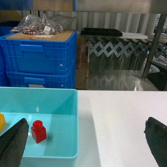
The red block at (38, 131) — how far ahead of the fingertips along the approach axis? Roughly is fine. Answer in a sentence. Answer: The axial distance from the jaws to the red block at (38, 131) is 18 centimeters.
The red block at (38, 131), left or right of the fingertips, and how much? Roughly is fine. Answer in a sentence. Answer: Seen from the wrist camera, the red block at (38, 131) is offset from the fingertips by 10 centimeters left.
